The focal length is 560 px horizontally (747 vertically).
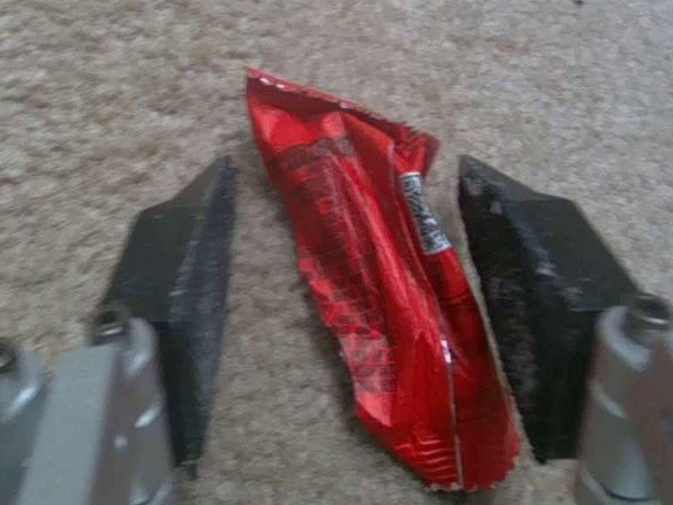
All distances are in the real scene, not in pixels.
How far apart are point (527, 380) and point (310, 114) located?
6.3cm

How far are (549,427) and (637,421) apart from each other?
18mm

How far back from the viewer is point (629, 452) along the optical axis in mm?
91

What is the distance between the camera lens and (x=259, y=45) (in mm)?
152

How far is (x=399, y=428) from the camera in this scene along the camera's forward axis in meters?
0.127

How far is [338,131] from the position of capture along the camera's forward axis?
0.420 ft

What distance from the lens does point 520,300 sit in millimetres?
108

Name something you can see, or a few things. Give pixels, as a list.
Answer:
- red wrapper (376, 264)

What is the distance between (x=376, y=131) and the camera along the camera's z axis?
12.8 cm

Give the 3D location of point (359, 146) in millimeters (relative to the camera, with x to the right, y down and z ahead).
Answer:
(5, -18, 128)

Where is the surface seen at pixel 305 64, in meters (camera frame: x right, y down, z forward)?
(-0.009, -0.040, 0.155)

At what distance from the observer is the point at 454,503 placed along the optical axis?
136 millimetres

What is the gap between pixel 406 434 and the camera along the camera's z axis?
0.415 feet

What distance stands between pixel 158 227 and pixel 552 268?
0.232ft
